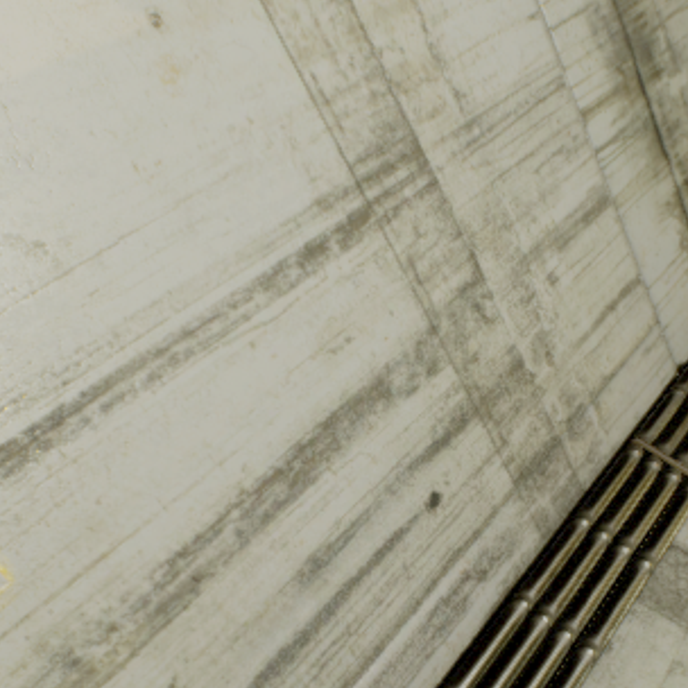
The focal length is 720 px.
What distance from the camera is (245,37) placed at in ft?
6.47

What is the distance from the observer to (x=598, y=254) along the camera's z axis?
273 cm

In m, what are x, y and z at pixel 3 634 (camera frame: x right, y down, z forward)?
(-0.66, 0.58, 1.42)

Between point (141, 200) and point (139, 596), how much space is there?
870 millimetres

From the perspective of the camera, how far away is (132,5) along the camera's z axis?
1.82m

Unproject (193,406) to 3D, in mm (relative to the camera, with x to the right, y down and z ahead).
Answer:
(-340, 157, 1728)

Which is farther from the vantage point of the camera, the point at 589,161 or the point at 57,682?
the point at 589,161

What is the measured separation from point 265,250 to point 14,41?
24.6 inches

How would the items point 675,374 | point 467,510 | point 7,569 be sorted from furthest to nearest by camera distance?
point 675,374, point 467,510, point 7,569

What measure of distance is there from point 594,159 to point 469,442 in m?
1.25

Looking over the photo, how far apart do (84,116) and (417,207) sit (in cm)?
91

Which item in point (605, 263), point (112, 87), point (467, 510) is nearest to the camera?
point (112, 87)

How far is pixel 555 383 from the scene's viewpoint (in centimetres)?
249

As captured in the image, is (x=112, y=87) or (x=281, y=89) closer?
(x=112, y=87)

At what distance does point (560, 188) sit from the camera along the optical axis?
2635 mm

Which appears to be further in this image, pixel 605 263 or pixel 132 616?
pixel 605 263

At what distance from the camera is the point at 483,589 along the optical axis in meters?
2.16

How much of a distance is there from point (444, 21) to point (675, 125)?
1331 mm

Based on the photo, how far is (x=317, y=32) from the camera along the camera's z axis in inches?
82.9

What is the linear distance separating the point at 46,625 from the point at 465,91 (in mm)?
1910

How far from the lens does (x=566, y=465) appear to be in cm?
247

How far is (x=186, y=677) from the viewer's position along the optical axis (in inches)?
62.9

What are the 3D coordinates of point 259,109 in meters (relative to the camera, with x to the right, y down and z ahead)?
(-0.19, -0.55, 1.96)
